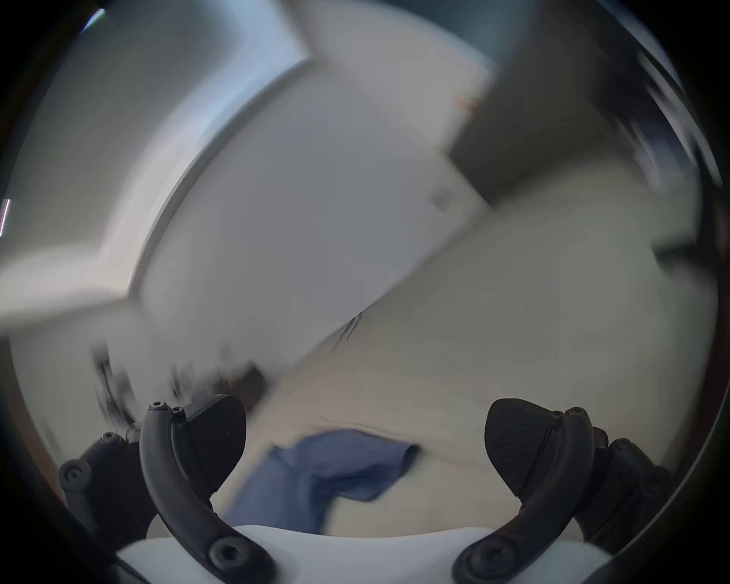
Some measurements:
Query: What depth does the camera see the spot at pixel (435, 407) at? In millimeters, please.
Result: 326
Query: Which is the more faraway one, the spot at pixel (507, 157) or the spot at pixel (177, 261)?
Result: spot at pixel (177, 261)
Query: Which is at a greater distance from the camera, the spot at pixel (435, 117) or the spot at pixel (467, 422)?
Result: spot at pixel (435, 117)
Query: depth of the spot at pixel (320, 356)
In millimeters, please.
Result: 1182
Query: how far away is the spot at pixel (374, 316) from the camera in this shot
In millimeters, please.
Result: 1159
